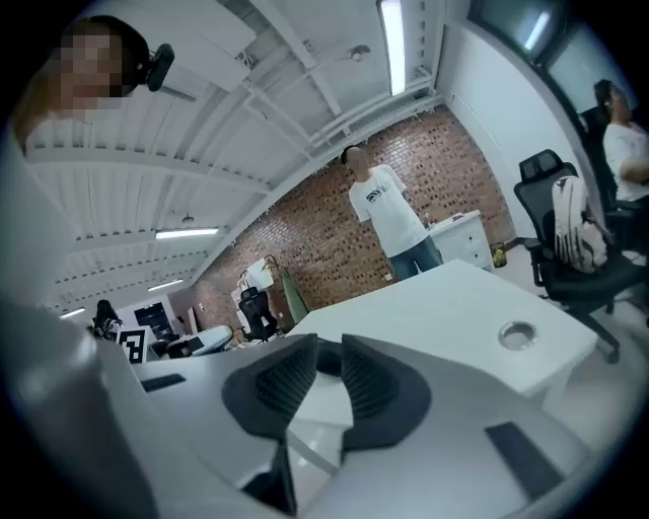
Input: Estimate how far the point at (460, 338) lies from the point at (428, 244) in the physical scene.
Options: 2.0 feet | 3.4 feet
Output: 3.4 feet
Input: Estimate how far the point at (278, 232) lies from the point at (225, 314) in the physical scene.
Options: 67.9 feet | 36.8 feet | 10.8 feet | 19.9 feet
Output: 10.8 feet
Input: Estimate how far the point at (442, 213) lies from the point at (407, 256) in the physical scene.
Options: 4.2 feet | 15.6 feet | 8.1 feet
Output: 4.2 feet
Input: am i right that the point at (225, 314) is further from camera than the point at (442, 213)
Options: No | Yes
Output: Yes
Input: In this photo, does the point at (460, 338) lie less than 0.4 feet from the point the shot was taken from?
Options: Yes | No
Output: No
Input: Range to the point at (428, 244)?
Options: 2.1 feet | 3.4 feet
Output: 3.4 feet
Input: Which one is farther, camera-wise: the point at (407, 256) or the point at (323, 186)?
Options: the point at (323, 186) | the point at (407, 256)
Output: the point at (323, 186)
